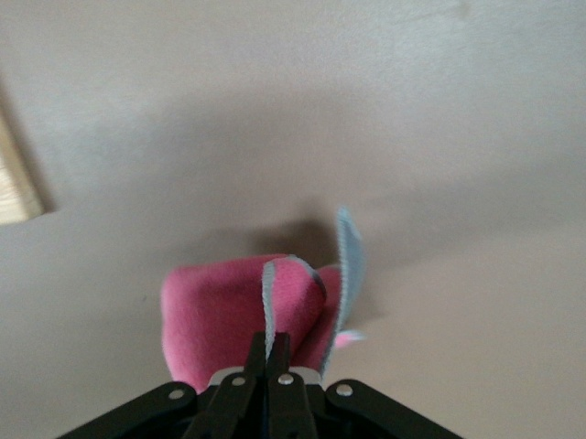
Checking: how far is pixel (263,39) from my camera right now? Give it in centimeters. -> Estimated at 23.2 centimeters.
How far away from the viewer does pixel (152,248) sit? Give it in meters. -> Around 0.295 meters.
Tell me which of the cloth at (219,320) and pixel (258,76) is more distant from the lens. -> Pixel (258,76) is further away.
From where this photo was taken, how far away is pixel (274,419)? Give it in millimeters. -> 90 millimeters, roughly.
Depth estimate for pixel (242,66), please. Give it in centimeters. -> Approximately 23.9 centimeters.
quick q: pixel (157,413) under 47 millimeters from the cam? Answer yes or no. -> No
